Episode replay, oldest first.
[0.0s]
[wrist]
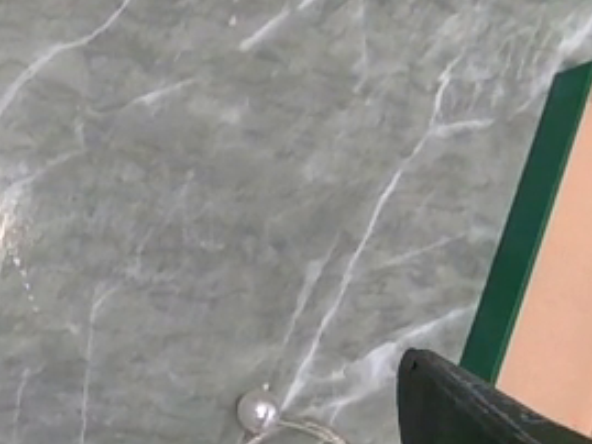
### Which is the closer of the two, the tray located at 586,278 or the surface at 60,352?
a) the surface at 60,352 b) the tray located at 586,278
a

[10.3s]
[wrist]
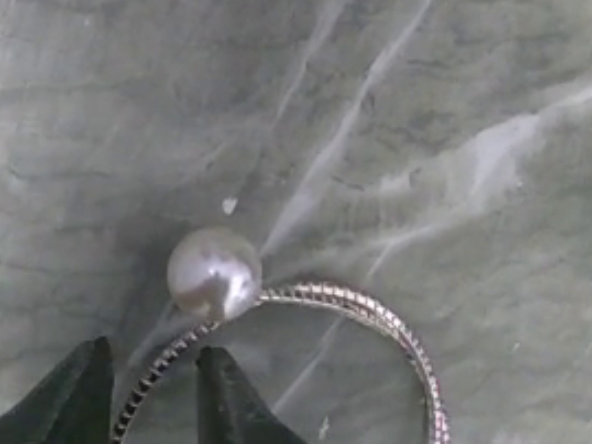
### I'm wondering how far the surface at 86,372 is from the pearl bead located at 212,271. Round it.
3cm

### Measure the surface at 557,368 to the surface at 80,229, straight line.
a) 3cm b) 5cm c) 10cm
c

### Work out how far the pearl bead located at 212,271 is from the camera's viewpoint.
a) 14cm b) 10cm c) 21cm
a

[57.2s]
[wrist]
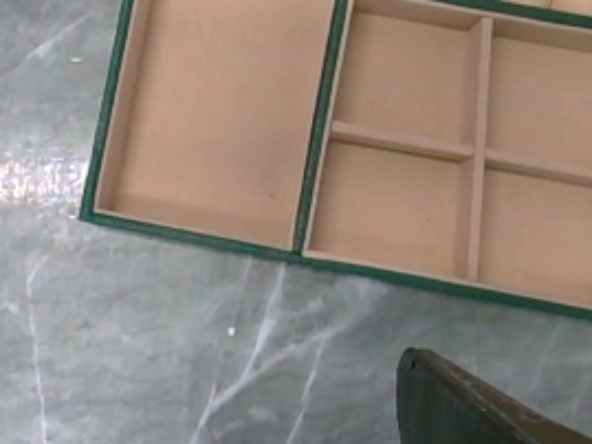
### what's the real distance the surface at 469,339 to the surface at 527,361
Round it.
2cm

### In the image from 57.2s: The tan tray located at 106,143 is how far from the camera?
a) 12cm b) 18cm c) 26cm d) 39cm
c

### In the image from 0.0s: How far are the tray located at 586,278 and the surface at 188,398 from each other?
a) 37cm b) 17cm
b

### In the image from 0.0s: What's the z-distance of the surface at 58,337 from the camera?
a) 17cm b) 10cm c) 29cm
c

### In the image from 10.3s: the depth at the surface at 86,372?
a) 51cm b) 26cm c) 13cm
c

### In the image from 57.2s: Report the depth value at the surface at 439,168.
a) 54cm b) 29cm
b

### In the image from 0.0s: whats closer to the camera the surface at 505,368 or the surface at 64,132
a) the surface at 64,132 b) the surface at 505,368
a

